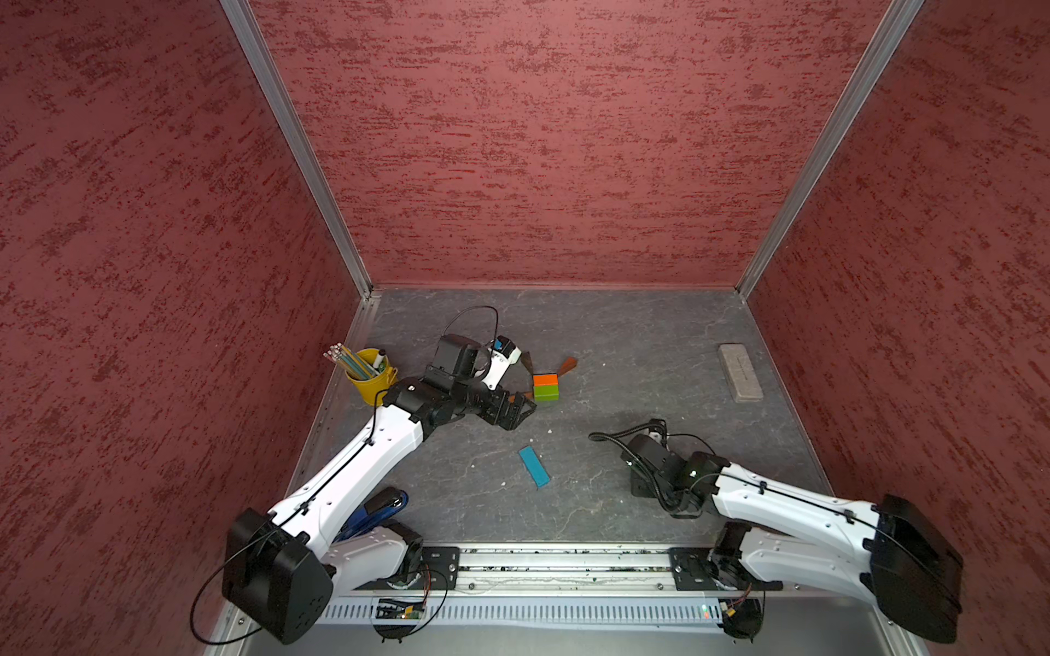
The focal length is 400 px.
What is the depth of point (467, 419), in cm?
68.8
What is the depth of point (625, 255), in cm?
115.9
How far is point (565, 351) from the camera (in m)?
1.088
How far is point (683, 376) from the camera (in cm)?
103.7
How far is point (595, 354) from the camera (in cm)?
107.6
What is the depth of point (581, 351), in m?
1.080
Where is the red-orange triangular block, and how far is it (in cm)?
(570, 363), 103.8 cm
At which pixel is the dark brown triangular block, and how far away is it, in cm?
(527, 362), 103.5 cm
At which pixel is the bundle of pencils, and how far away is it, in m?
(354, 364), 0.891 m
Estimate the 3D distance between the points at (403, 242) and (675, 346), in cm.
82.3
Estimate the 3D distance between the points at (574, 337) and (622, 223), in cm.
33.8
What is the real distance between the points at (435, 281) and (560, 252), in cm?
41.0
